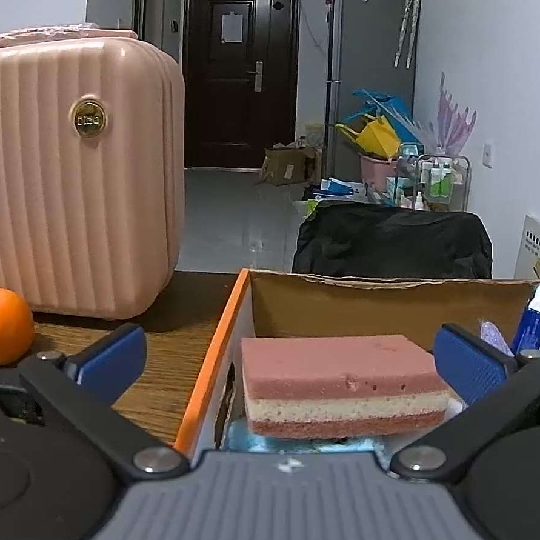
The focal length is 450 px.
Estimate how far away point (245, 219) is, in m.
3.187
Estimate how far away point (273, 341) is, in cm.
24.6
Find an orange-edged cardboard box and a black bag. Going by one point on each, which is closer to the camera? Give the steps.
Orange-edged cardboard box: pixel (268, 304), depth ~ 33.0 cm
Black bag: pixel (346, 239), depth ~ 115.4 cm
Compare the depths: 33.0 < 115.4
Closer: orange-edged cardboard box
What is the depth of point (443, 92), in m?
2.228
